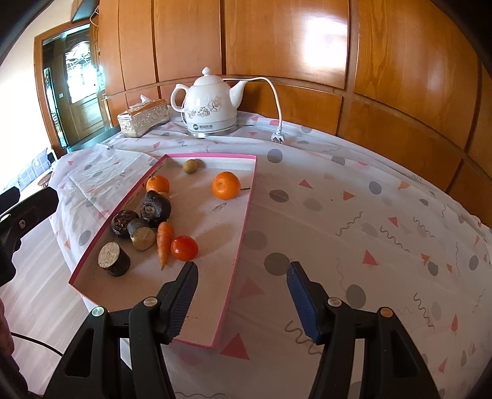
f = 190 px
Which one is closer to the lens, the white electric kettle or the pink-rimmed tray, in this image? Use a full sentence. Of the white electric kettle and the pink-rimmed tray, the lower depth value goes to the pink-rimmed tray.
Please estimate how far the pink-rimmed tray seen at <202, 216> lies from the carrot seen at <164, 230>. (Unit: centimetres) Use a full sentence. A string stretched from the pink-rimmed tray seen at <202, 216> to the carrot seen at <164, 230> would measure 6.1 cm.
please estimate depth for the red tomato
(Unit: centimetres) Use a full sentence. Relative to the camera, the red tomato sits at a depth of 19.7 cm.
Teleop here, how wide is the red tomato so I can set the jaws in centimetres? Tell me briefly. The true width of the red tomato is 3.0 cm.
